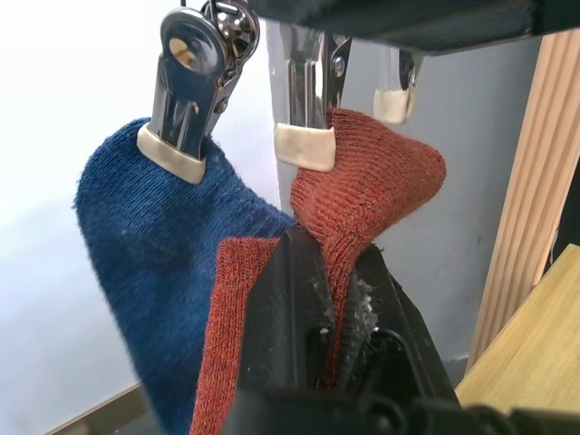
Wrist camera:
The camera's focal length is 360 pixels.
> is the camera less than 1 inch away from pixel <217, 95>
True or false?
False
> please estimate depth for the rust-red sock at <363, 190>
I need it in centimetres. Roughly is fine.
8 centimetres
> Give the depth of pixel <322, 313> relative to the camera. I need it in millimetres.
62 millimetres
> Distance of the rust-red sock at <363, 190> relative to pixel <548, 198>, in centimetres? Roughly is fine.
33 centimetres
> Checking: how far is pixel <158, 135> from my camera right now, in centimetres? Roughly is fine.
10 centimetres
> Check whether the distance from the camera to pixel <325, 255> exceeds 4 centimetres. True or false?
True
